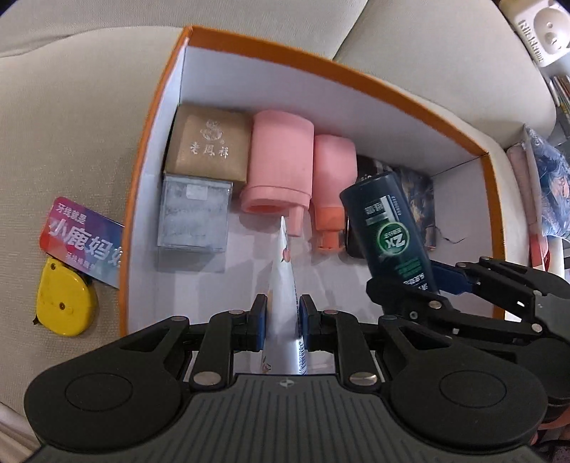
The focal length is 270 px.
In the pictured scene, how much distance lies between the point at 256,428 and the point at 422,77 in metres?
0.525

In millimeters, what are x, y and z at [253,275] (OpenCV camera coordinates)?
(-24, 27, 194)

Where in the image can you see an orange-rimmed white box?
[153,118]

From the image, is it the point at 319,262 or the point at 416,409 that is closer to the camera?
the point at 416,409

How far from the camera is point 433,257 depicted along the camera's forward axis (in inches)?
10.76

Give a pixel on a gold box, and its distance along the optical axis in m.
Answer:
[211, 145], 0.169 m

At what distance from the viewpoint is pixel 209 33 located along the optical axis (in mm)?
111

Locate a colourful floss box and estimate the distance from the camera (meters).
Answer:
(84, 239), 0.142 meters

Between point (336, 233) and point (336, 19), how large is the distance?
30.6cm

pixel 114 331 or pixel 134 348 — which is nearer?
pixel 134 348

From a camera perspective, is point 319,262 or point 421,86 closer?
point 319,262

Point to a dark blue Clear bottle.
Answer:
[388, 228]

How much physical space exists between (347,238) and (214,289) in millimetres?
120

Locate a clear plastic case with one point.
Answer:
(193, 213)

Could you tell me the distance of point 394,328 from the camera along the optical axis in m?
0.084

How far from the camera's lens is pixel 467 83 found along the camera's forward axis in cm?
35.5

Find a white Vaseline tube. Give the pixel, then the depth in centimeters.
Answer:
[285,285], 13.5 centimeters

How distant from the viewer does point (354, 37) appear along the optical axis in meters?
0.302

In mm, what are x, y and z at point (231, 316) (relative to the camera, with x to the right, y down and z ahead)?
(-21, 30, 97)

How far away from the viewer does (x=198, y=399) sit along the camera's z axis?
0.169ft

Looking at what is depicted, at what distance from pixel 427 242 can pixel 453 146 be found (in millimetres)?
109

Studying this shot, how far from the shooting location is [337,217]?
0.211 metres

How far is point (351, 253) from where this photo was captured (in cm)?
22.7
